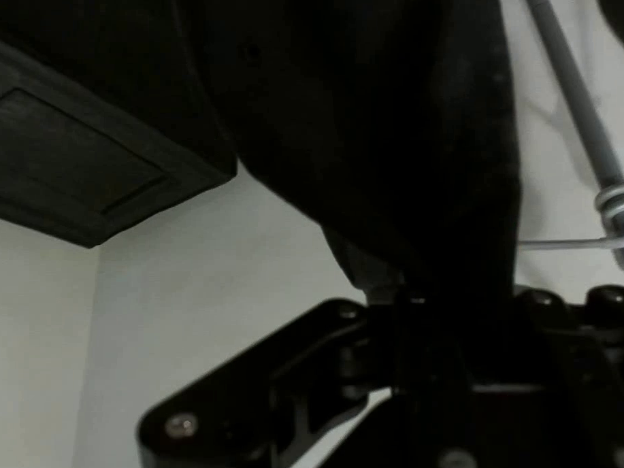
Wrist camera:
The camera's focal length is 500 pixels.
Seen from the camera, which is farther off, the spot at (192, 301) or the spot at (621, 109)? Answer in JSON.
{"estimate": "spot at (192, 301)"}
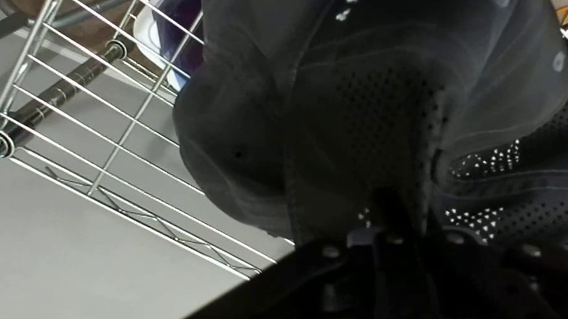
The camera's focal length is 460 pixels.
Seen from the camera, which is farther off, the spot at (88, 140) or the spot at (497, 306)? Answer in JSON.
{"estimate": "spot at (88, 140)"}
